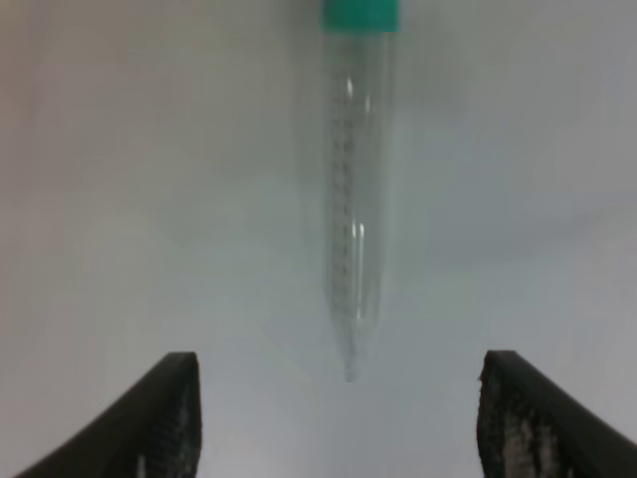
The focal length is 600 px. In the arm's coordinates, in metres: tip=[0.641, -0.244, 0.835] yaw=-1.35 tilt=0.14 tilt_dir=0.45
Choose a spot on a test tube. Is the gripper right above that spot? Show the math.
Test tube: pixel (354, 199)
Going straight down, the gripper lands at: (328, 261)
Error right in the image: about 0.009 m
Error up in the image: about 0.022 m
Image right, in the arm's axes = (cos(yaw), sin(yaw)) = (cos(-1.35), sin(-1.35)) = (0.219, -0.976)
Image up, in the arm's axes = (-sin(yaw), cos(yaw)) = (0.976, 0.219)
Move = error right * image right + error up * image up = 0.009 * (0.219, -0.976) + 0.022 * (0.976, 0.219) = (0.023, -0.004) m
Goal = tip + move = (0.641, -0.244) + (0.023, -0.004) = (0.664, -0.248) m
Length of the move = sqrt(0.023^2 + (-0.004)^2) = 0.023 m
Lined up (within 0.02 m)? 0.023 >= 0.02, so no
